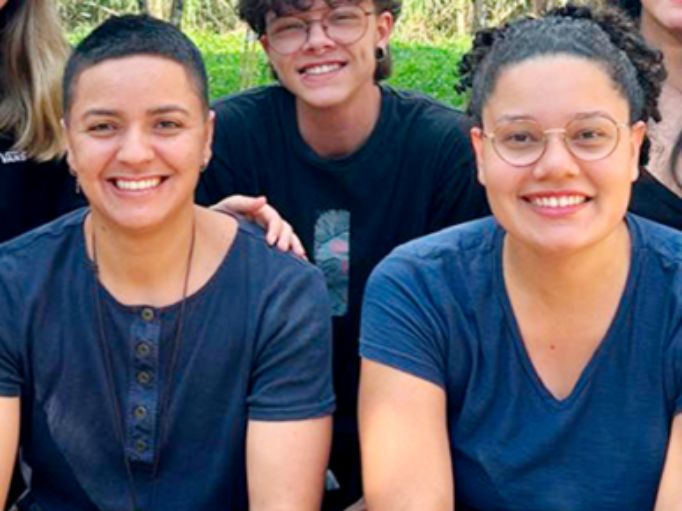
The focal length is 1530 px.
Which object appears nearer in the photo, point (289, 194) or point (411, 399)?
point (411, 399)

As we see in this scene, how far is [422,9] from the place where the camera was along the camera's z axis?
1588 centimetres

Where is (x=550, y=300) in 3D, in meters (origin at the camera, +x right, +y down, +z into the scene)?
(0.35, 0.07, 2.54)

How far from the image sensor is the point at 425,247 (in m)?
2.65

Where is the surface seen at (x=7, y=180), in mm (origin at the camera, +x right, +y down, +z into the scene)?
(-739, -166, 3390)

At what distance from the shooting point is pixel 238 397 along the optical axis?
104 inches

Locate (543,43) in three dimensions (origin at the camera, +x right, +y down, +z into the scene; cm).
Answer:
(33, -35, 252)

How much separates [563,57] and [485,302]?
422 millimetres

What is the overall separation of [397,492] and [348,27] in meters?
1.26

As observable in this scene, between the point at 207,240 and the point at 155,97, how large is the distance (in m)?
0.28

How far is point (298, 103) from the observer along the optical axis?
11.4 ft

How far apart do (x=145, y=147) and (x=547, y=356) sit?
0.77 meters

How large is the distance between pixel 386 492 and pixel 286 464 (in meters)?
0.21

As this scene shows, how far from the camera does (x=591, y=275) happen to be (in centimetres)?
252

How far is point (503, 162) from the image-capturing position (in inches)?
96.6

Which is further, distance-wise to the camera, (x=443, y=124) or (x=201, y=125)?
(x=443, y=124)

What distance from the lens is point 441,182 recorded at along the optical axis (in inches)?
134

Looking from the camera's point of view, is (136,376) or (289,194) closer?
(136,376)

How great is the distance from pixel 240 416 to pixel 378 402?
0.28 m

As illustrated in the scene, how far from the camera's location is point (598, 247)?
2.52 metres

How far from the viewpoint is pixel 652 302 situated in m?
2.53
